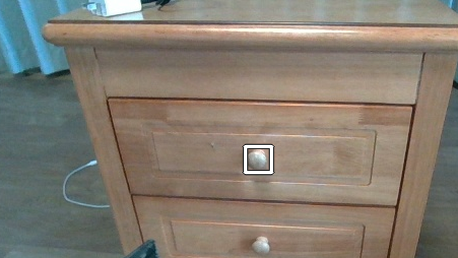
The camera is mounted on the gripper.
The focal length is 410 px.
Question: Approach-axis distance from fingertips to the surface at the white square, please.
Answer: 370 mm.

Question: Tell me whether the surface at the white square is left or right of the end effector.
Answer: Left.

